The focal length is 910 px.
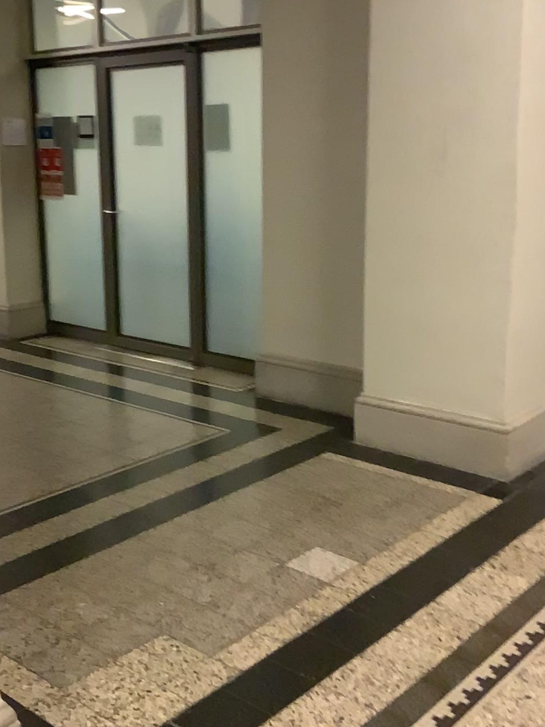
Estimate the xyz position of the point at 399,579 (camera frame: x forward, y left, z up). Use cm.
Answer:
(326, -45, -76)

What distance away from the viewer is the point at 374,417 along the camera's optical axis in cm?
460

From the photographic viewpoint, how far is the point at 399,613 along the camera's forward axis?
303 cm

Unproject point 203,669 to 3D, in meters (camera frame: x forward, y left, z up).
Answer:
(2.69, 0.20, -0.89)

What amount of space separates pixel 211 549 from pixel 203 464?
2.94ft

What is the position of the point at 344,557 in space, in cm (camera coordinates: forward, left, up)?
(341, -26, -72)

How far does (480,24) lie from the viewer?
3.88m

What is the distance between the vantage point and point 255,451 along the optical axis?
14.8ft

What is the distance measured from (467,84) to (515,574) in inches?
82.2

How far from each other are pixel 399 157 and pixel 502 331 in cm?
96

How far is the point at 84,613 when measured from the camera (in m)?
2.98

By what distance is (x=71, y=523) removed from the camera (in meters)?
3.65

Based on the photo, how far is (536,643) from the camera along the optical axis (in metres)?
2.86

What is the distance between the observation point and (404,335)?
4455mm

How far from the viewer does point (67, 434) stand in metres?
4.71
